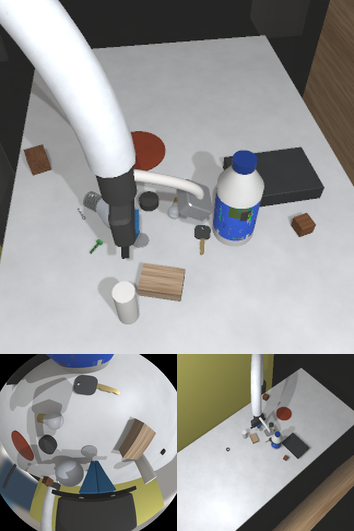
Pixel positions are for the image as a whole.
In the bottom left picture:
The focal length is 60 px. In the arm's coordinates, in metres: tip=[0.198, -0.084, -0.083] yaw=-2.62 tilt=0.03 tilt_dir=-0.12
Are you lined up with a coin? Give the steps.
Coin: pixel (89, 451)
Going straight down, the gripper lands at: (94, 457)
Error right in the image ≈ -0.008 m
Error up in the image ≈ 0.016 m
Image right, in the arm's axes = (cos(yaw), sin(yaw)) = (cos(-2.62), sin(-2.62)) = (-0.867, -0.498)
Image up, in the arm's axes = (-sin(yaw), cos(yaw)) = (0.498, -0.867)
Move = error right × image right + error up × image up = -0.008 × (-0.867, -0.498) + 0.016 × (0.498, -0.867) = (0.015, -0.010) m
Target = tip + move = (0.198, -0.084) + (0.015, -0.010) = (0.213, -0.094) m
Distance to move = √(0.015² + (-0.010)²) = 0.018 m
Lined up (within 0.02 m)? 0.018 < 0.02, so yes
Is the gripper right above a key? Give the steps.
Key: pixel (90, 386)
Going straight down, the gripper lands at: (94, 457)
Error right in the image ≈ -0.008 m
Error up in the image ≈ 0.105 m
Image right, in the arm's axes = (cos(yaw), sin(yaw)) = (cos(-2.62), sin(-2.62)) = (-0.867, -0.498)
Image up, in the arm's axes = (-sin(yaw), cos(yaw)) = (0.498, -0.867)
Move = error right × image right + error up × image up = -0.008 × (-0.867, -0.498) + 0.105 × (0.498, -0.867) = (0.059, -0.087) m
Target = tip + move = (0.198, -0.084) + (0.059, -0.087) = (0.257, -0.171) m
Distance to move = √(0.059² + (-0.087)²) = 0.105 m
Lined up (within 0.02 m)? 0.105 ≥ 0.02, so no
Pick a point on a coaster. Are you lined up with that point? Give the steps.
Coaster: pixel (22, 445)
Going straight down, the gripper lands at: (94, 457)
Error right in the image ≈ -0.178 m
Error up in the image ≈ 0.021 m
Image right, in the arm's axes = (cos(yaw), sin(yaw)) = (cos(-2.62), sin(-2.62)) = (-0.867, -0.498)
Image up, in the arm's axes = (-sin(yaw), cos(yaw)) = (0.498, -0.867)
Move = error right × image right + error up × image up = -0.178 × (-0.867, -0.498) + 0.021 × (0.498, -0.867) = (0.165, 0.070) m
Target = tip + move = (0.198, -0.084) + (0.165, 0.070) = (0.363, -0.014) m
Distance to move = √(0.165² + 0.070²) = 0.179 m
Lined up (within 0.02 m)? 0.179 ≥ 0.02, so no
